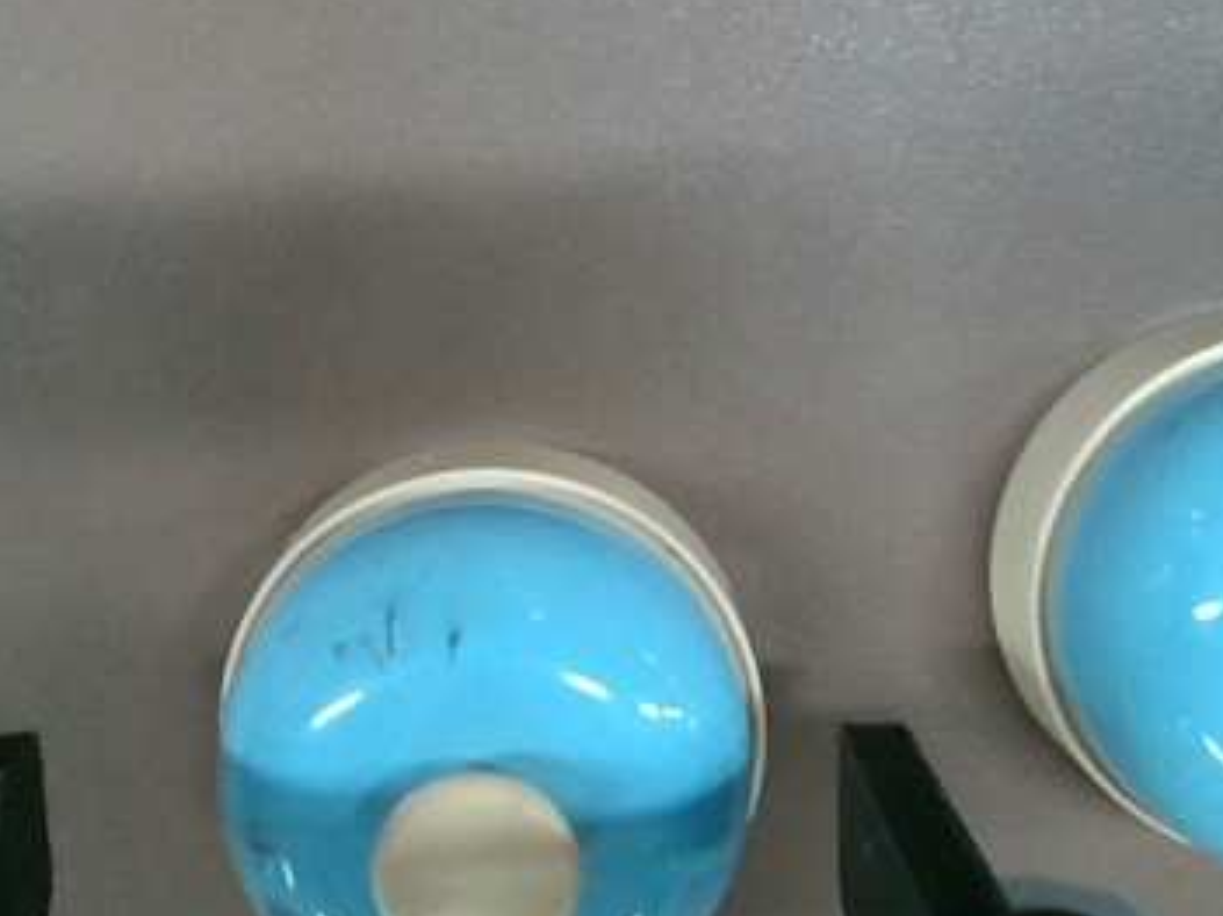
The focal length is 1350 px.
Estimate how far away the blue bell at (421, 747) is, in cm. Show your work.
Real span ~ 5.4 cm
Edges: (217, 747), (761, 747)
Span in pixels = 761 - 217 = 544 px
Depth = focal length * real span / span in pixels = 1350 * 5.4 / 544 = 13.4 cm
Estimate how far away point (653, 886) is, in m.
0.128
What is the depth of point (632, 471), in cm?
16.5
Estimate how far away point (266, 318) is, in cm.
16.4
